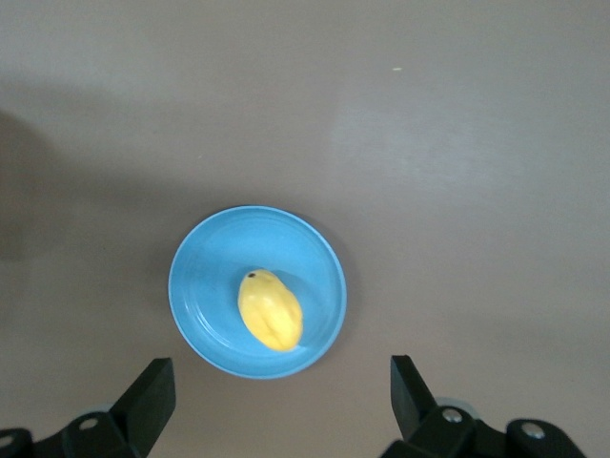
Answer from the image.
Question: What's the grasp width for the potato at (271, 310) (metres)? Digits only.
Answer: 0.057

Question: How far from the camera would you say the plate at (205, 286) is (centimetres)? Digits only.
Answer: 42.7

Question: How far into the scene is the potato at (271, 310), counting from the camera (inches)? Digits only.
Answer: 14.6

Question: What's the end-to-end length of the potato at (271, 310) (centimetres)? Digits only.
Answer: 8.4

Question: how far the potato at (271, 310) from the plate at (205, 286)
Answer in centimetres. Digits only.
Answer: 10.0

